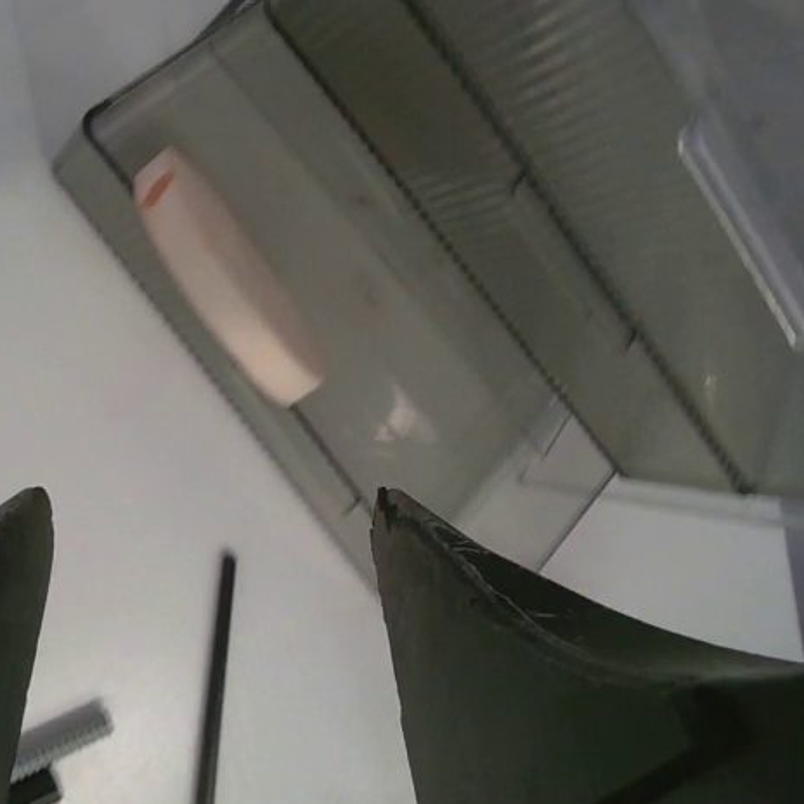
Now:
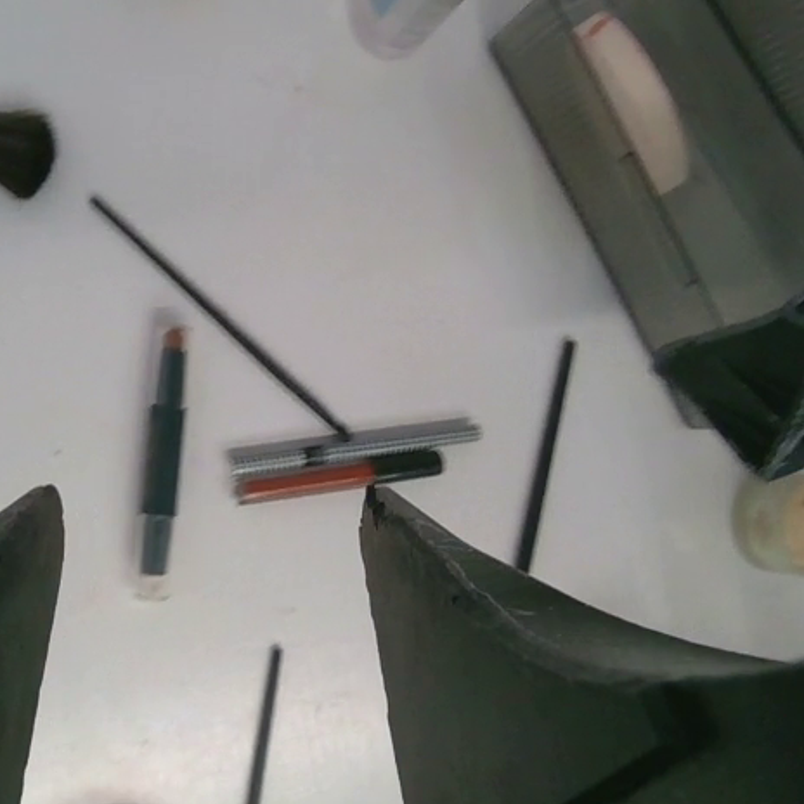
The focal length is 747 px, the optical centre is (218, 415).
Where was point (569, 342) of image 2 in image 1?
[228, 558]
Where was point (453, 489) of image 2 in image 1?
[89, 799]
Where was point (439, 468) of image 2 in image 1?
[58, 794]
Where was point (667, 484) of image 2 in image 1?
[375, 687]
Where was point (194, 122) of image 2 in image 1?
out of view
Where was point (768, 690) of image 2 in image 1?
on the gripper
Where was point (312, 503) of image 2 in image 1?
out of view
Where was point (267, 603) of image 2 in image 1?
out of view
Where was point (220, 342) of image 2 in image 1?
out of view
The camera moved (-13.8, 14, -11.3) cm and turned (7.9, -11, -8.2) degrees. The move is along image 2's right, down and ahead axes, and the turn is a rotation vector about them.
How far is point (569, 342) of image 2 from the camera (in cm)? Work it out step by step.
Match in image 1: (228, 558)
Lens distortion: small
Without the rotation = (228, 558) rotated by (-7.9, 11, 8.2) degrees = (347, 683)
Parallax in y = 683 - 342 = 341 px
Pixels from centre = 683 - 415 = 268 px
Depth = (focal length * move down - pixels from centre * move ahead) / parallax = (747 * 14 - 268 * (-11.3)) / 341 = (10458 - (-3028.4)) / 341 = 13486.4 / 341 = 39.5 cm
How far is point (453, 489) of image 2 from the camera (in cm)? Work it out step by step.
Match in image 1: (89, 799)
Lens distortion: small
Without the rotation = (89, 799) rotated by (-7.9, 11, 8.2) degrees = (165, 915)
Parallax in y = 915 - 489 = 426 px
Pixels from centre = 915 - 415 = 500 px
Depth = (focal length * move down - pixels from centre * move ahead) / parallax = (747 * 14 - 500 * (-11.3)) / 426 = (10458 - (-5650)) / 426 = 16108 / 426 = 37.8 cm
